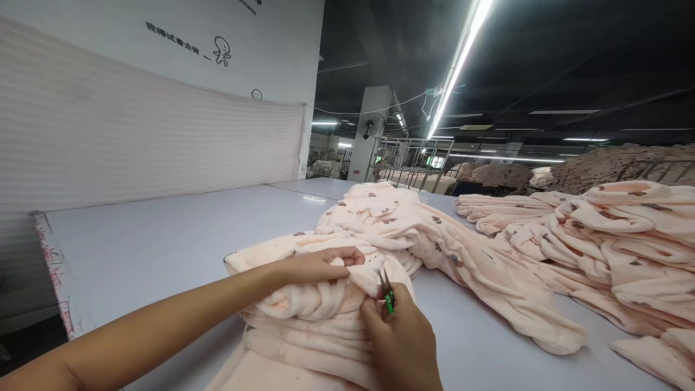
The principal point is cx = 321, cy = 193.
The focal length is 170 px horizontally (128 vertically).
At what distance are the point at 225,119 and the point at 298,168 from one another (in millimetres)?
1152

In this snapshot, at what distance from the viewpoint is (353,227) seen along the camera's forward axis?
1.321 feet

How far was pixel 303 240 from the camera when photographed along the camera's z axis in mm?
340

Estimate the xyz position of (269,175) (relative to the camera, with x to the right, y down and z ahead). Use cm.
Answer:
(-51.7, -23.0, 168.0)

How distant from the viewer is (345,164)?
5307 mm

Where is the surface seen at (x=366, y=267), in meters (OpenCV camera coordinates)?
(0.063, 0.140, 0.240)

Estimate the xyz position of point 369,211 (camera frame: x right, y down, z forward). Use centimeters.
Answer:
(12.9, 6.4, 45.7)

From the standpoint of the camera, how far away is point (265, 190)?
5.395ft

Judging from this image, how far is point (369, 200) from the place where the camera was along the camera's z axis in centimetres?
54.7

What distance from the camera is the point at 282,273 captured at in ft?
0.724

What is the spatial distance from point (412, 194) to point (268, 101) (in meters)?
1.489

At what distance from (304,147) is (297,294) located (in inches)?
82.25

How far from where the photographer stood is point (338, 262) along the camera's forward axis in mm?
245

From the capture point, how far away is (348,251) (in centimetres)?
26.2

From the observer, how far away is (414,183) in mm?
3225

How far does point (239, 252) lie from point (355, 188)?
0.457m

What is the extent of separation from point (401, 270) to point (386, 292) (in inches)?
5.89
